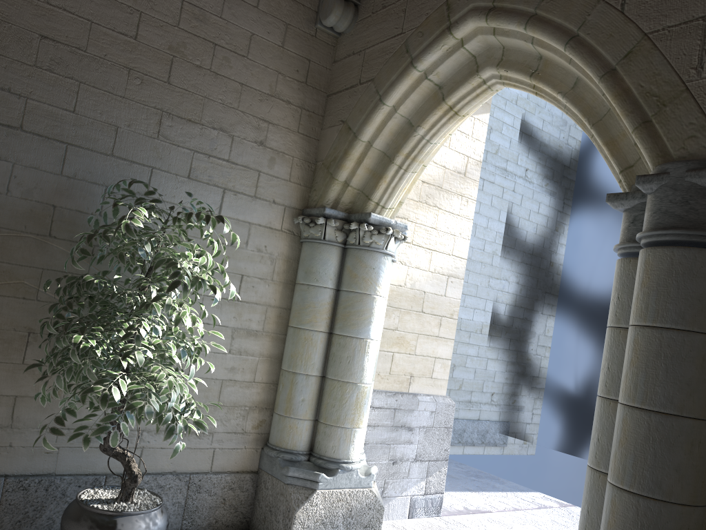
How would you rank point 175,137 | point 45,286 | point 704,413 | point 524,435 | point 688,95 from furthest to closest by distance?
1. point 524,435
2. point 175,137
3. point 45,286
4. point 688,95
5. point 704,413

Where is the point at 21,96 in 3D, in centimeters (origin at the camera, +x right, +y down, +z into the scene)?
(-135, -80, 249)

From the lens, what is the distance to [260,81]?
3.13 metres

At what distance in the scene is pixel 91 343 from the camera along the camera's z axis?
6.86ft

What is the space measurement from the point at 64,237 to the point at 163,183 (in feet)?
1.66

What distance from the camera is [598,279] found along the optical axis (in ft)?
13.0

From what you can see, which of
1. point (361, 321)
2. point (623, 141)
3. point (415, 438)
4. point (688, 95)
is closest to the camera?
point (688, 95)

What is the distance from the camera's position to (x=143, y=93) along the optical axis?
2.79 meters

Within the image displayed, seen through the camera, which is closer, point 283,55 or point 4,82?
point 4,82

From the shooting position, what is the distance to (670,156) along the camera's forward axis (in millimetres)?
1801

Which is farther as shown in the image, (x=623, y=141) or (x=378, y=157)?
(x=378, y=157)

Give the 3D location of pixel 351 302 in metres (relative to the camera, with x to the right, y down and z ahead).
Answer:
(-0.01, 0.05, 3.15)

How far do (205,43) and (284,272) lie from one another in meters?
1.19

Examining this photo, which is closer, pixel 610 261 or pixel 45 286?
pixel 45 286

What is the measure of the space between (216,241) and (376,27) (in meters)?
1.38

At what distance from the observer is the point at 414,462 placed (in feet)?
12.8

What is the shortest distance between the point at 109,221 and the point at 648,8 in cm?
225

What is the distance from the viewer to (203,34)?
2937 millimetres

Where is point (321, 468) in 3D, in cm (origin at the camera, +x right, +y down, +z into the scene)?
(-16, 89, 311)

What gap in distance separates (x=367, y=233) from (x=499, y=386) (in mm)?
1904

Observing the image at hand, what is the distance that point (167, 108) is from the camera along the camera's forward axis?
9.37 ft

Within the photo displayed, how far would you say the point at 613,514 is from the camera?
173 cm

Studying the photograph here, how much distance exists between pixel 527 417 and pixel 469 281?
295 cm
